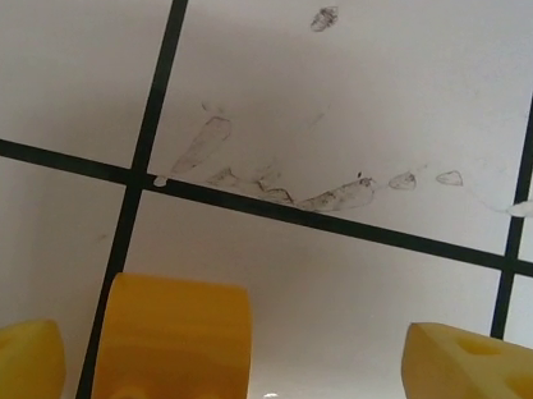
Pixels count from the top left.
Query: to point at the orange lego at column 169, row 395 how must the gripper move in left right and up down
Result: Left: 0.013 meters / down: 0.015 meters.
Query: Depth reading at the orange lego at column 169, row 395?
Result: Approximately 0.102 meters.
